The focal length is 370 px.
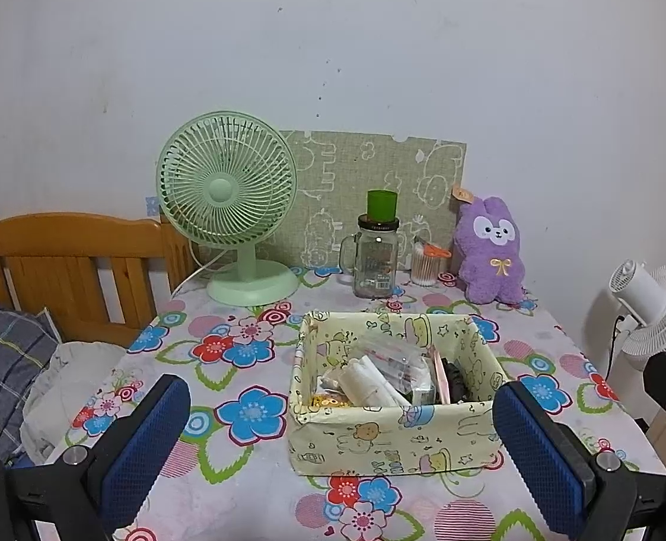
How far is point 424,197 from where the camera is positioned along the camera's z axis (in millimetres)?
732

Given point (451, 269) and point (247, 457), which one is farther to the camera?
point (451, 269)

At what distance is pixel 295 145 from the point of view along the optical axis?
0.70 m

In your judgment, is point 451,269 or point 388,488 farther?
point 451,269

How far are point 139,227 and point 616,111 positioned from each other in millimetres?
1150

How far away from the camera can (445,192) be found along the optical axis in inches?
28.54

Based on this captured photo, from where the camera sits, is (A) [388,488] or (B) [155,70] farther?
(B) [155,70]

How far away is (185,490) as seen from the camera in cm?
28.1

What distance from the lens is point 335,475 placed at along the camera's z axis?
0.997ft

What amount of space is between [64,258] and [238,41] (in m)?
0.68

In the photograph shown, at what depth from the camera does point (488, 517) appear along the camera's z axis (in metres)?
0.26

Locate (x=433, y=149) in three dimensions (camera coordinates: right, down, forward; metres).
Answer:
(0.203, -0.245, 0.693)

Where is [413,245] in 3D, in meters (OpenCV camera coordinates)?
(0.170, -0.054, 0.764)

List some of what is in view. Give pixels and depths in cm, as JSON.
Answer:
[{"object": "purple plush rabbit", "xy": [490, 252], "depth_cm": 64.1}, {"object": "flowered desk", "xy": [252, 530], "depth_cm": 25.0}, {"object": "cloth box", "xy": [395, 393], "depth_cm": 31.3}]

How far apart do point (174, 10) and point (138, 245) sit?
0.53 meters

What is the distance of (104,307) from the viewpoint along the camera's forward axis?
83.8 centimetres

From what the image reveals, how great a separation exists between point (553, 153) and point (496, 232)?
0.840ft

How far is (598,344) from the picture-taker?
0.86 metres
